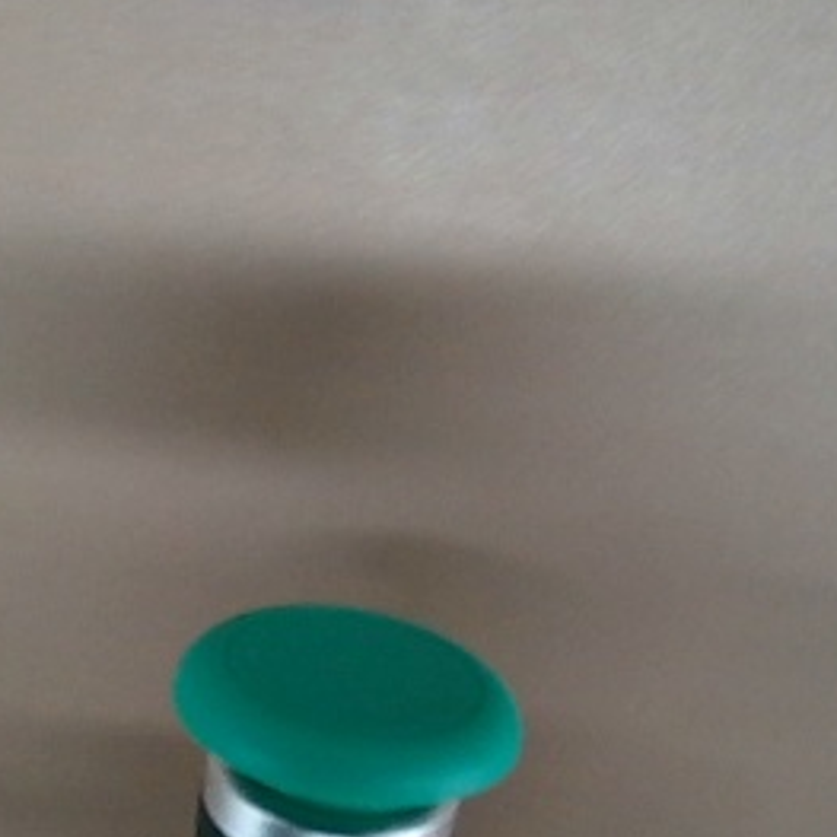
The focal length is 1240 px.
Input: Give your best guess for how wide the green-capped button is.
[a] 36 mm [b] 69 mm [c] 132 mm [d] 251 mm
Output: [a]
